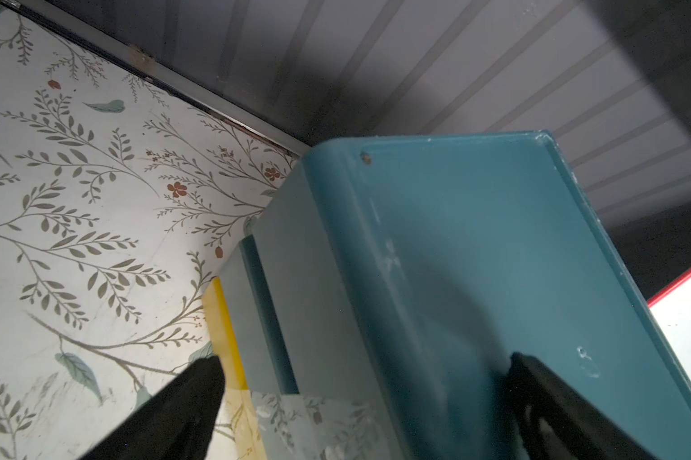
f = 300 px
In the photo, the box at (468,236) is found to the right of the gripper.
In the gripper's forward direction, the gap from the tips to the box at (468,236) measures 3.0 centimeters.
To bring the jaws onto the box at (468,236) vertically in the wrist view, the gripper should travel 2.7 centimeters up.
